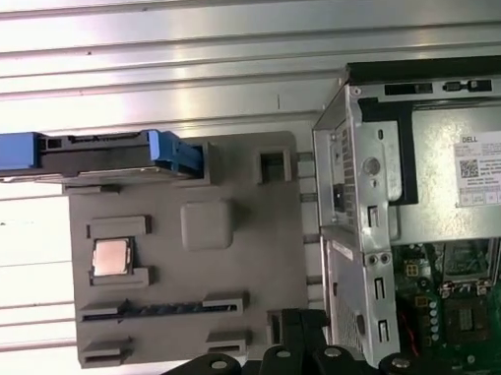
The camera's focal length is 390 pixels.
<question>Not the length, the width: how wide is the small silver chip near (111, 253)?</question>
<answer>Looks like 35 mm.</answer>
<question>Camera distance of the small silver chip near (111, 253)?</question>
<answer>Approximately 356 mm.</answer>
